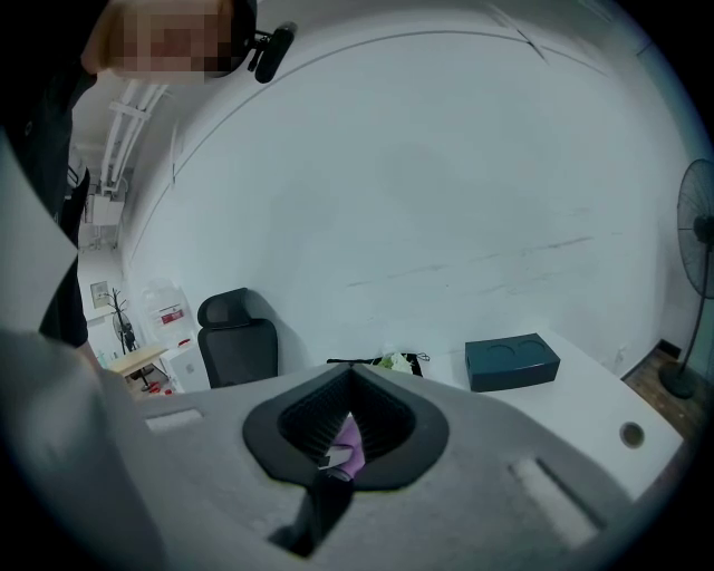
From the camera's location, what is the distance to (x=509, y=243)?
0.420 meters

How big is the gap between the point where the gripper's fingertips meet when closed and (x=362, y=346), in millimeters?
536

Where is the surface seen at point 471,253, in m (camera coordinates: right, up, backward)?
(0.366, 0.087, -0.461)

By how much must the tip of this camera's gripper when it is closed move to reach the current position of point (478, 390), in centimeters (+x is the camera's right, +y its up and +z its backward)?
(32.6, -22.8, -22.4)

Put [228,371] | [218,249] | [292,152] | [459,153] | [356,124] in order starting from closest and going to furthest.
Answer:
[459,153]
[356,124]
[292,152]
[228,371]
[218,249]

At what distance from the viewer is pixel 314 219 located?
577 millimetres

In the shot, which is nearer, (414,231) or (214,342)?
(414,231)

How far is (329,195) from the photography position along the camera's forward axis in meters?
0.548

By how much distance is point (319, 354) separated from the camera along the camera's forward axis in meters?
0.664

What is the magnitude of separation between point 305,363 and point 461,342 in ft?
2.078

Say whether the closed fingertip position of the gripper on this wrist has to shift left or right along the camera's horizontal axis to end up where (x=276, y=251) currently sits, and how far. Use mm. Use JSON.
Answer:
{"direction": "left", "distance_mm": 305}

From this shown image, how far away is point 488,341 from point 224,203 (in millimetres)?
1237

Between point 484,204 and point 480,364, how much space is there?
1.533 ft

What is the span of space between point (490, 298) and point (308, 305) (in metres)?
0.645

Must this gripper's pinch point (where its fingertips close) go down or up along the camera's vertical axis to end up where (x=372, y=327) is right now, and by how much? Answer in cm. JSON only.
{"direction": "down", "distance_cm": 10.9}

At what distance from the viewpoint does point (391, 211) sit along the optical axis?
1.662 feet

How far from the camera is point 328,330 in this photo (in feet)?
2.079

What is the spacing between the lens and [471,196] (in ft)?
1.414

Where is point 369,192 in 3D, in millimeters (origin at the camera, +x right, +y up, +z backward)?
(53, 291, -512)

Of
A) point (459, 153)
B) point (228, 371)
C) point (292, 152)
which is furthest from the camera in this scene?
point (228, 371)

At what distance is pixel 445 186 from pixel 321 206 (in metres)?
0.415

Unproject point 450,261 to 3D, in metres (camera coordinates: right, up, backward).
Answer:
(0.301, 0.063, -0.483)

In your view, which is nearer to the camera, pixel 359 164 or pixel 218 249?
pixel 359 164

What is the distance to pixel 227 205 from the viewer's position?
68.3cm

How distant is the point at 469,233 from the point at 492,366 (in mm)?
383

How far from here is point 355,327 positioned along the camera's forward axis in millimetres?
602

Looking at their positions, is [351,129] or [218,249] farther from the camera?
[218,249]
